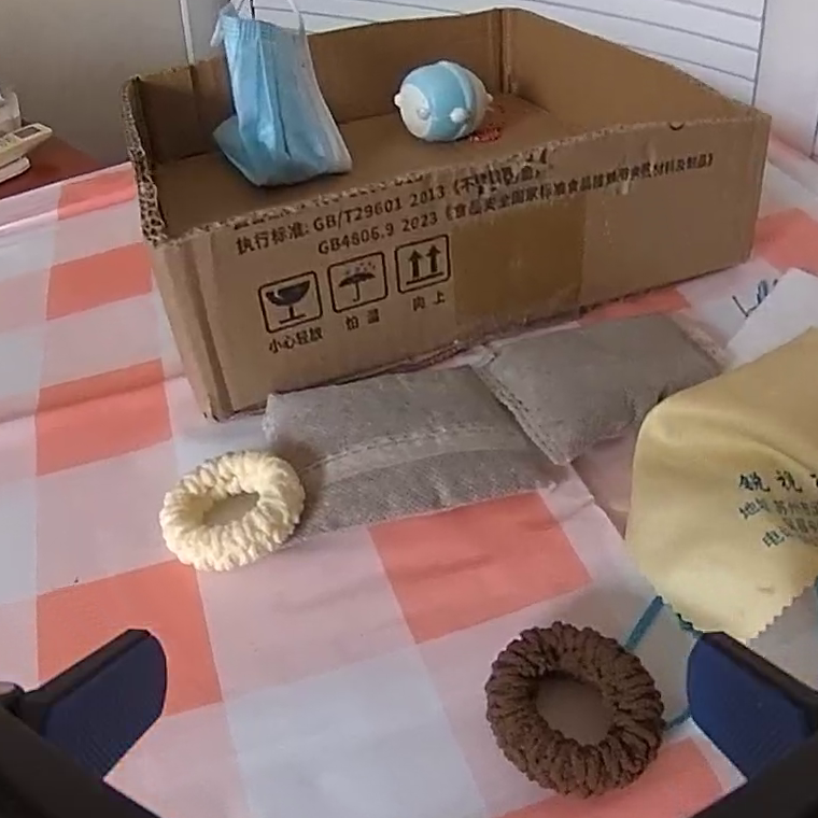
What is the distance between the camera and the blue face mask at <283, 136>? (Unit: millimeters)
377 millimeters, roughly.
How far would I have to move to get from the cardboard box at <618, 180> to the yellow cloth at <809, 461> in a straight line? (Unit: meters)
Roughly 0.130 meters.
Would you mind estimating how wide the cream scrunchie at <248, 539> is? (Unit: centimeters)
I'd put it at 4.5 centimeters.
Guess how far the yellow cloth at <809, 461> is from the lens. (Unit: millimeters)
Maybe 221 millimeters.
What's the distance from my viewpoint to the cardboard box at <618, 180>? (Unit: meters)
The cardboard box at <618, 180> sits about 0.285 meters away.
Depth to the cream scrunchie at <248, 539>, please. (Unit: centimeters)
It's about 23.1 centimeters away.
